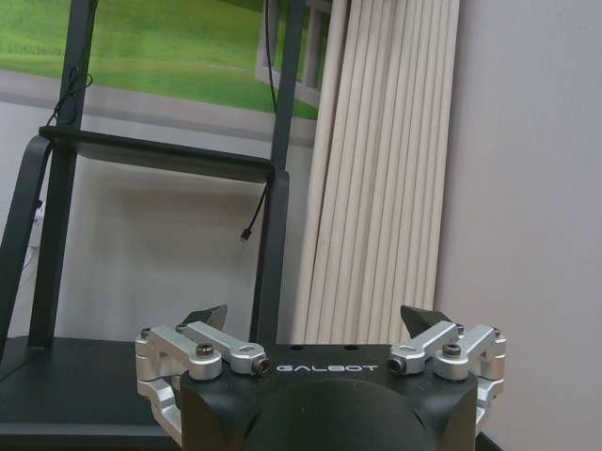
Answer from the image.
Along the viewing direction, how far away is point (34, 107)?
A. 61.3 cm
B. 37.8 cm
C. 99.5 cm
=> C
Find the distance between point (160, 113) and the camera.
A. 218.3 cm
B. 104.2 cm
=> B
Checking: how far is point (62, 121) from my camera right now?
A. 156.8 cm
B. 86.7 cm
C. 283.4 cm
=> B
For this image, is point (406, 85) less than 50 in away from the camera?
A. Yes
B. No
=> A
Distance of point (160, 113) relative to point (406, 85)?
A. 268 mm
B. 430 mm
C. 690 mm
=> C
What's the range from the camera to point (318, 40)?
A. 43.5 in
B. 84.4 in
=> A
